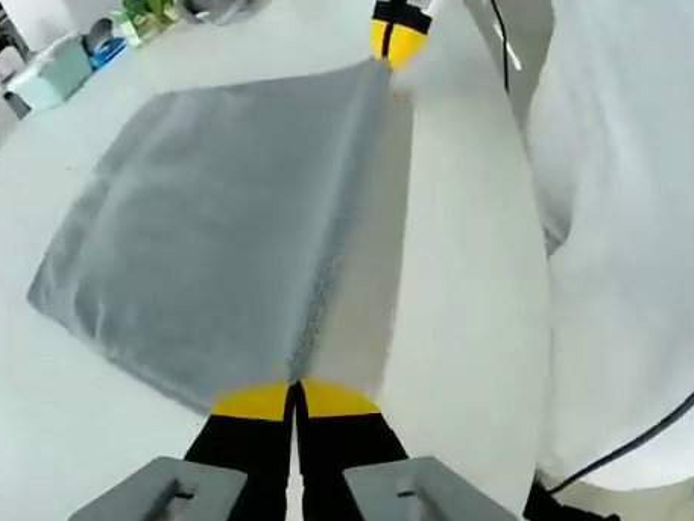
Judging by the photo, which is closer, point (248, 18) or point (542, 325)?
point (542, 325)

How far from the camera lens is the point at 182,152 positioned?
11.59 inches

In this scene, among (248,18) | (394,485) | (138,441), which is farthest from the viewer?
(248,18)

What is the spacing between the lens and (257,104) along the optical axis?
31.8cm

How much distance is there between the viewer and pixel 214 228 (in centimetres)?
24.7

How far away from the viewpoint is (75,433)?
0.563 feet

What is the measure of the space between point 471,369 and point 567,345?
0.08 metres

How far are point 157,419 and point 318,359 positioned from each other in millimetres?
129

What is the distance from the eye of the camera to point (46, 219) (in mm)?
289

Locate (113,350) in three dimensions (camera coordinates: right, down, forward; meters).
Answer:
(-0.187, 0.079, 0.205)

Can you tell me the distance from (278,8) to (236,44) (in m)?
0.17

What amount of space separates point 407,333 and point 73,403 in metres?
0.29

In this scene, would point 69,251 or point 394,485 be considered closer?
point 394,485

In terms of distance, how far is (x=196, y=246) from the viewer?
0.24 m

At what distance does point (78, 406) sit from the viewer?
184 millimetres

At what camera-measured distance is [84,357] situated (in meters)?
0.20

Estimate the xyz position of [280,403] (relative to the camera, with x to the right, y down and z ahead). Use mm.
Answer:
(-19, 45, 91)
